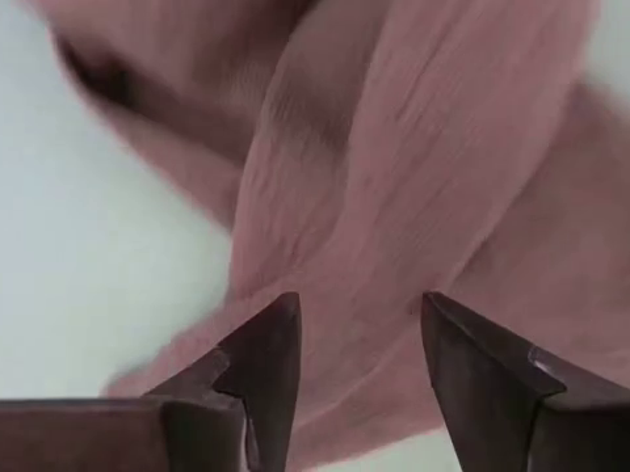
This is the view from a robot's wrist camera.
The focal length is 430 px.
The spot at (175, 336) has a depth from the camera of 20.2 centimeters.
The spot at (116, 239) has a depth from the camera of 20.8 centimeters.
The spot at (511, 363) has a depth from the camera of 6.7 centimeters.
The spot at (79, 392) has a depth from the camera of 20.9 centimeters.
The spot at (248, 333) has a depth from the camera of 8.0 centimeters.
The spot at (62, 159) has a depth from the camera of 21.0 centimeters.
